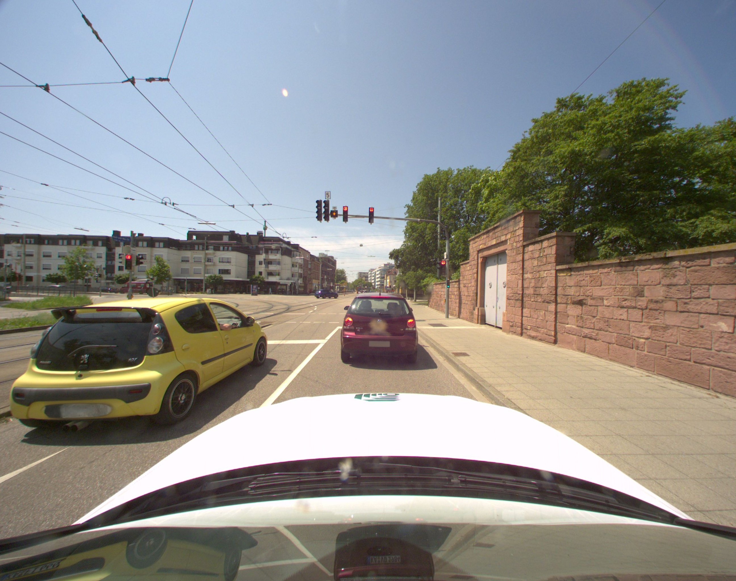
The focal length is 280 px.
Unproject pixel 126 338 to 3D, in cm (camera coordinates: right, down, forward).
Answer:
(-270, 53, 302)

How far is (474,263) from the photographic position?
12565mm

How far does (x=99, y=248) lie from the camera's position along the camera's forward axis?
2448 inches

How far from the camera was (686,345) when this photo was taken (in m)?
4.04

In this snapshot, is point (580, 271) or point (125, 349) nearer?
point (125, 349)

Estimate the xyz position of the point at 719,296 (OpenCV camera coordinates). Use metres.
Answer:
(4.62, 0.10, 3.67)

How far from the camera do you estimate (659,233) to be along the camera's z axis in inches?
429

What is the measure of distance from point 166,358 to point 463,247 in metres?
19.6

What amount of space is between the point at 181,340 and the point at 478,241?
11516 mm

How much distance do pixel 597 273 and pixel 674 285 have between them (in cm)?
150

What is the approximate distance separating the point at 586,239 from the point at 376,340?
13.8 meters

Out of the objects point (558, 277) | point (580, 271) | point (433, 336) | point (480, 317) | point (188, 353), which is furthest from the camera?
point (480, 317)

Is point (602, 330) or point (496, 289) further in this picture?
point (496, 289)

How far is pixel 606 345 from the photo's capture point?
5444 mm

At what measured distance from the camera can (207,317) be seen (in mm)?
4202

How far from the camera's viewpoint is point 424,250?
2430cm

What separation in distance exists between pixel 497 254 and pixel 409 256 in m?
16.2

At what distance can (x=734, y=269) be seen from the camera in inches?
139

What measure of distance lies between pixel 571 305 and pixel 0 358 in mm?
12480

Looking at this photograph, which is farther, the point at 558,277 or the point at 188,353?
the point at 558,277

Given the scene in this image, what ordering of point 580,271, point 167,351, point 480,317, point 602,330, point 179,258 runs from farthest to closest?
1. point 179,258
2. point 480,317
3. point 580,271
4. point 602,330
5. point 167,351

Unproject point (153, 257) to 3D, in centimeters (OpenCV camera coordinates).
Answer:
(-4962, -693, 6226)

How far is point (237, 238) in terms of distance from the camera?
71.6m
